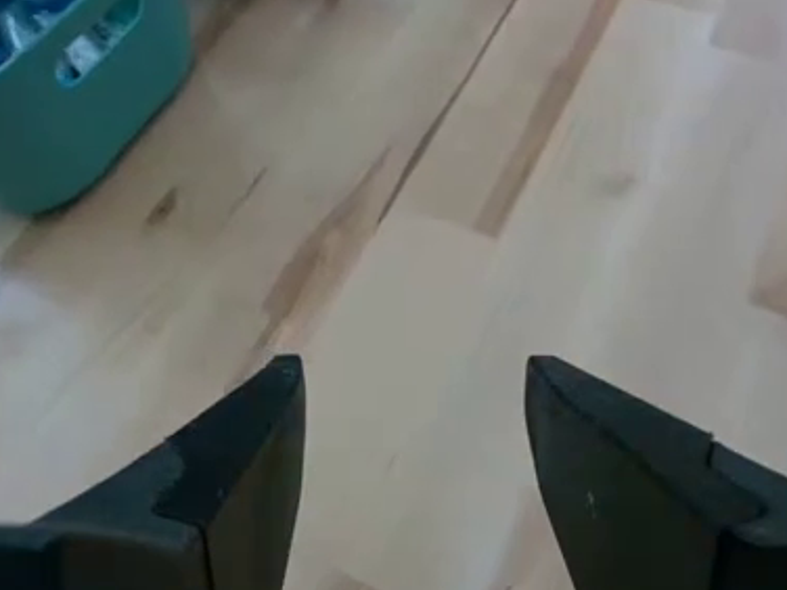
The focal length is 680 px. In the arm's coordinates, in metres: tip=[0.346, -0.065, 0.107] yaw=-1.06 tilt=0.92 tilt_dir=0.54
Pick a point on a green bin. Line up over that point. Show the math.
Green bin: at (21, 137)
Spot straight below the gripper: (406, 531)
Offset right in the picture ≈ -0.129 m
Offset up in the picture ≈ 0.122 m
Picture right, in the arm's axes = (cos(yaw), sin(yaw)) = (cos(-1.06), sin(-1.06)) = (0.489, -0.872)
Picture up, in the arm's axes = (-sin(yaw), cos(yaw)) = (0.872, 0.489)
Move = offset right × picture right + offset up × picture up = -0.129 × (0.489, -0.872) + 0.122 × (0.872, 0.489) = (0.043, 0.172) m
Goal = tip + move = (0.346, -0.065) + (0.043, 0.172) = (0.389, 0.107) m
Length of the move = √(0.043² + 0.172²) = 0.177 m
Lined up before moving (within 0.02 m)? 0.177 ≥ 0.02, so no
